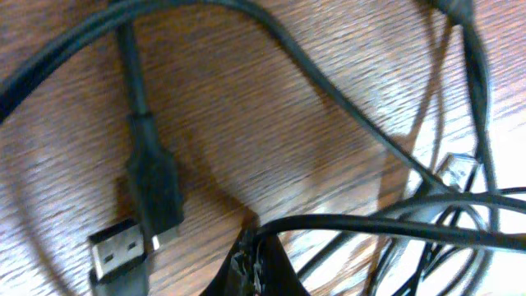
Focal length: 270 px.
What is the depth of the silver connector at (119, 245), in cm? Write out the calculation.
Real span ≈ 1.5 cm
Endpoints: (92, 258), (142, 236)
Span in pixels = sqrt((142 - 92)^2 + (258 - 236)^2) = 55 px
Distance = focal length * real span / span in pixels = 270 * 1.5 / 55 = 7.4 cm
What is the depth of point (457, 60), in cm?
10.4
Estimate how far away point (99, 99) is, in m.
0.06
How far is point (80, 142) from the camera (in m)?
0.07
